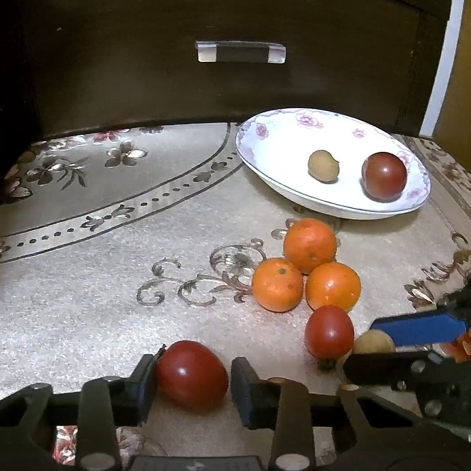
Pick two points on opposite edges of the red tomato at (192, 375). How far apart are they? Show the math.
Actual span: about 2.9 cm
Edge pixels: (178, 406), (206, 346)
Apparent span = sqrt((206 - 178)^2 + (406 - 346)^2) = 66 px
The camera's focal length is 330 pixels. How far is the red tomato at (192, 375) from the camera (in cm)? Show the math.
Distance from the camera = focal length * actual span / apparent span = 330 * 2.9 / 66 = 14.5 cm
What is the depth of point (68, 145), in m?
0.314
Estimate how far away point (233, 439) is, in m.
0.142
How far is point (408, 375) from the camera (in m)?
0.112
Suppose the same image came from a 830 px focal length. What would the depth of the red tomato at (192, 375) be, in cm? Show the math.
Distance from the camera = focal length * actual span / apparent span = 830 * 2.9 / 66 = 36.5 cm
